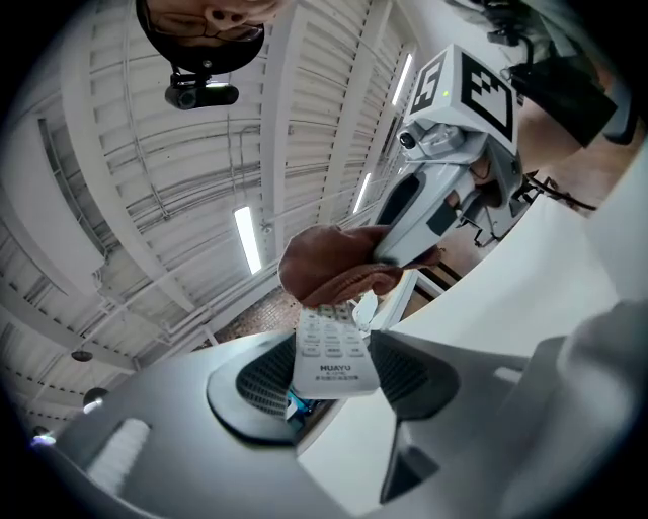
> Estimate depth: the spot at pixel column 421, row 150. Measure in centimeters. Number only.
11.2
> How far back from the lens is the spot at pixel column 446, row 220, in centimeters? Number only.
9.2
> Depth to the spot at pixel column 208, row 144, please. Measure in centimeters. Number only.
121.4
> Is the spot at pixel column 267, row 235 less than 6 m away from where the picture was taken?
yes
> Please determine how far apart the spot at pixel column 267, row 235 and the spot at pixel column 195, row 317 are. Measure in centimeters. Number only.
194.6
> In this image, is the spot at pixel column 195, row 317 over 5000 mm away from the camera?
no
